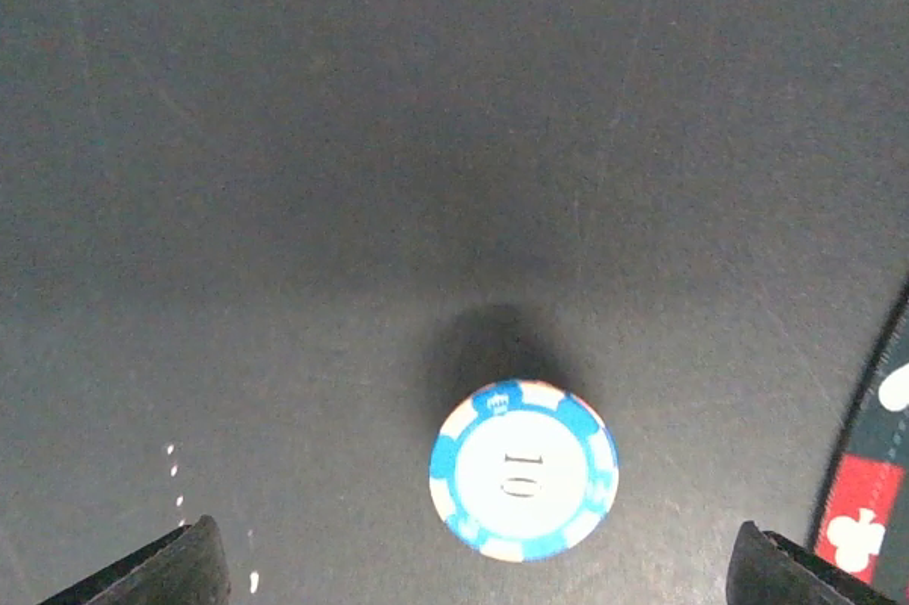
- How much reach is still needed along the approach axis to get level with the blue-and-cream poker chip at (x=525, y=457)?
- 33 mm
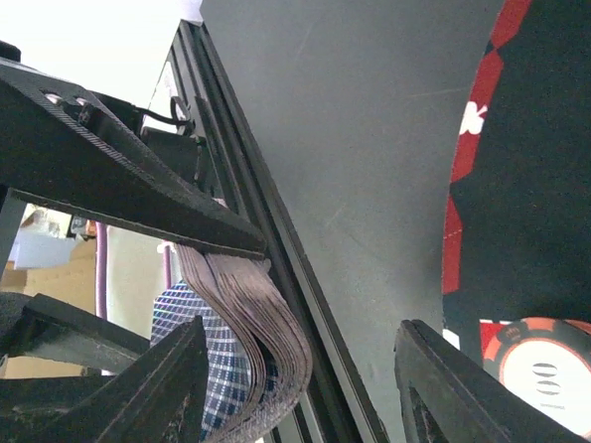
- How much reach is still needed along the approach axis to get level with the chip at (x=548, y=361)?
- 14 mm
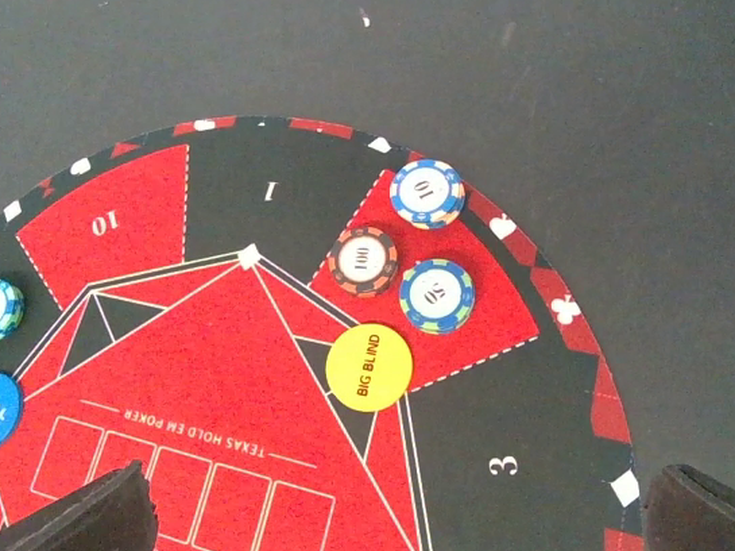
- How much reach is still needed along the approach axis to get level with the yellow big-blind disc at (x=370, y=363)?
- 179 mm
